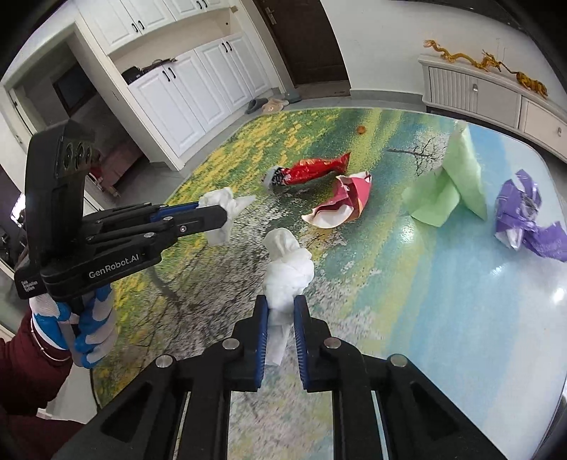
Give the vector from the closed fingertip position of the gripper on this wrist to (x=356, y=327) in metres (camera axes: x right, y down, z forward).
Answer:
(0.050, 0.017, 0.004)

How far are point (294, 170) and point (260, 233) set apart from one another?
72mm

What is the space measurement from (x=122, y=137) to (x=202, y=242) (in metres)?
3.453

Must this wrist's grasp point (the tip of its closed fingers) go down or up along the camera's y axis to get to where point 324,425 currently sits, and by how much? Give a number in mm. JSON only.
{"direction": "down", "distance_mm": 76}

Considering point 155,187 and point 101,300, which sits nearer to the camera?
point 101,300

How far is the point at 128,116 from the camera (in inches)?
52.04

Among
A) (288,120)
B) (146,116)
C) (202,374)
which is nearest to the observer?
(202,374)

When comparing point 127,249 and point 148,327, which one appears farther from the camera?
point 148,327

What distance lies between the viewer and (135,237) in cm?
11.3

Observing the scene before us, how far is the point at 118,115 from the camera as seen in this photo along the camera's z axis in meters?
1.465

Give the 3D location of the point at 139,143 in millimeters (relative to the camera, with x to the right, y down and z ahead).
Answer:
(-1537, -1132, 1823)

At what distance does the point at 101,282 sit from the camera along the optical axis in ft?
0.299

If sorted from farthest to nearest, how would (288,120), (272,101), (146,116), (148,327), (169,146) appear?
(272,101), (169,146), (146,116), (288,120), (148,327)

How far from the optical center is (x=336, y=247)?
174 millimetres

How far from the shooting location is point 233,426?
0.383 feet

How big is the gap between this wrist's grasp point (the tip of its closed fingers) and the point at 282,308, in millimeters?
8

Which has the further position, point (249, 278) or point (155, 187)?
point (155, 187)

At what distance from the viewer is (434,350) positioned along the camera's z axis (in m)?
0.102

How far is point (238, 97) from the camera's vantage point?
1.853 m

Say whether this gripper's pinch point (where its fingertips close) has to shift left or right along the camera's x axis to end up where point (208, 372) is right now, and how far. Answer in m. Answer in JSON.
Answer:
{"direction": "left", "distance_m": 0.027}

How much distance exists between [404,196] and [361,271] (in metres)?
0.076

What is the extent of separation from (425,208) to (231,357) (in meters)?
0.174

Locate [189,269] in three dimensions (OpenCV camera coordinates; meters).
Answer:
(-0.100, 0.025, 0.226)

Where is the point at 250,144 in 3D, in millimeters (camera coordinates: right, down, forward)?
(-51, -178, 349)

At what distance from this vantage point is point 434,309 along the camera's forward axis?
4.57 inches

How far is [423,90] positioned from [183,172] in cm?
198.3

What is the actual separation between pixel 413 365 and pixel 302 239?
14.3cm
